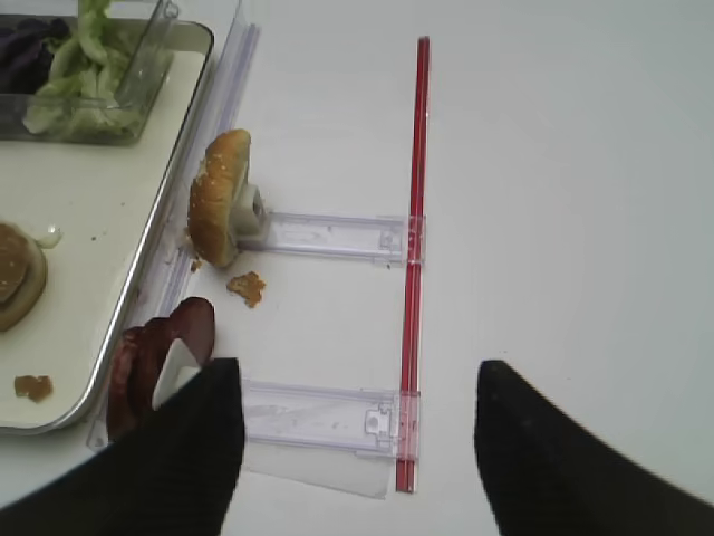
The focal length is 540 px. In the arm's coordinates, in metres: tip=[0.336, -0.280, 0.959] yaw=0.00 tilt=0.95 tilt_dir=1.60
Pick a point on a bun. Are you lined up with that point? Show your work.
Bun: pixel (219, 181)
Going straight down, the gripper lands at: (373, 522)
Error right in the image ≈ -0.089 m
Error up in the image ≈ 0.175 m
Image right, in the arm's axes = (cos(yaw), sin(yaw)) = (cos(0.00), sin(0.00)) = (1.000, 0.000)
Image up, in the arm's axes = (-sin(yaw), cos(yaw)) = (0.000, 1.000)
Move = error right * image right + error up * image up = -0.089 * (1.000, 0.000) + 0.175 * (0.000, 1.000) = (-0.089, 0.175) m
Target = tip + move = (0.336, -0.280) + (-0.089, 0.175) = (0.247, -0.105) m
Length of the move = sqrt((-0.089)^2 + 0.175^2) = 0.196 m
Lined up (within 0.02 m)? 0.196 >= 0.02, so no
